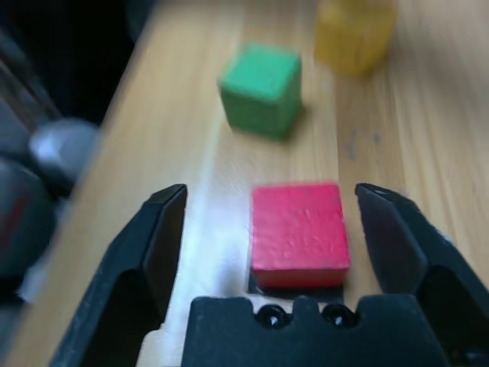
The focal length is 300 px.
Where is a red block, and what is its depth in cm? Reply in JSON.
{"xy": [299, 242], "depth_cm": 13.2}
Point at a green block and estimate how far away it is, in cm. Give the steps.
Pixel: (260, 86)
Edges: (251, 131), (271, 47)
Apparent span = sqrt((271 - 251)^2 + (131 - 47)^2) = 86 px
Real span: about 5.7 cm
Distance = focal length * real span / apparent span = 300 * 5.7 / 86 = 19.9 cm
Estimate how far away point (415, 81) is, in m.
0.218
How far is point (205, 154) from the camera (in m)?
0.210
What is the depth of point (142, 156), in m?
0.217
